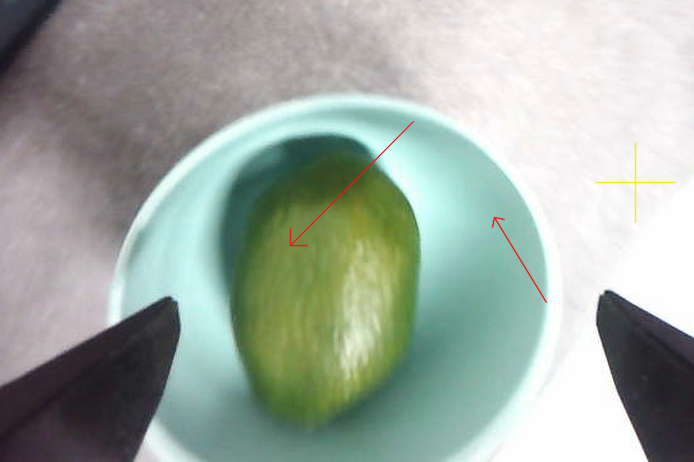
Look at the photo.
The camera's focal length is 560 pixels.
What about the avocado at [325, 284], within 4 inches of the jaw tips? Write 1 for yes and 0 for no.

1

